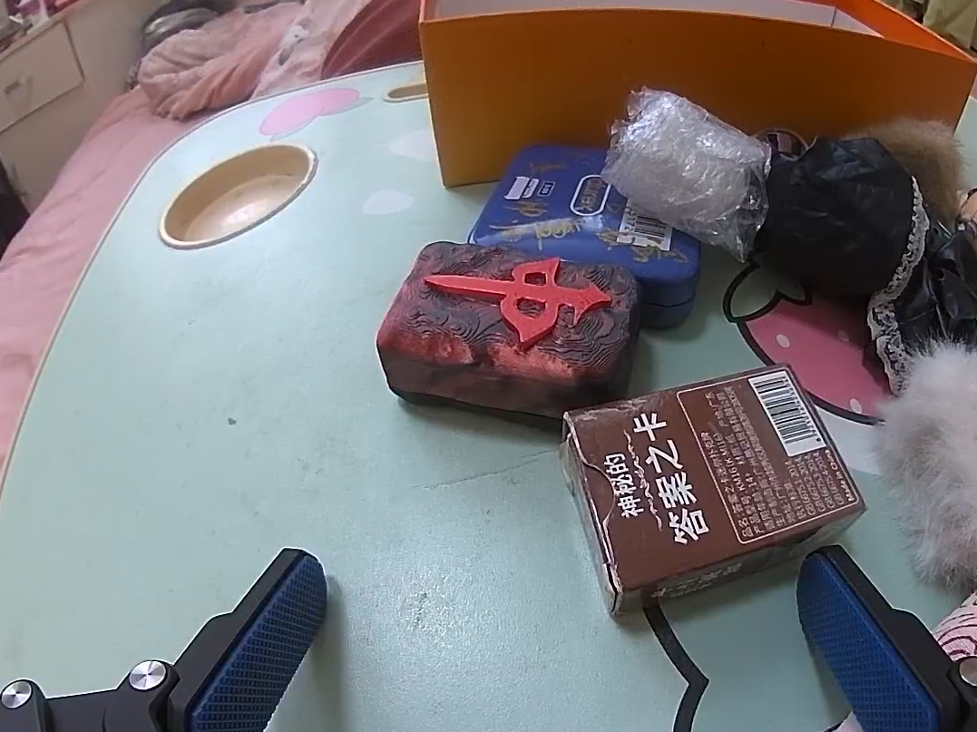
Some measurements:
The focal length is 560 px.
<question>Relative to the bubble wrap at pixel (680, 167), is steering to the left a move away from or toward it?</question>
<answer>Away from.</answer>
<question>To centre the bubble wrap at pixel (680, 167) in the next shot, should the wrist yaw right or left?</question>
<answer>Right.</answer>
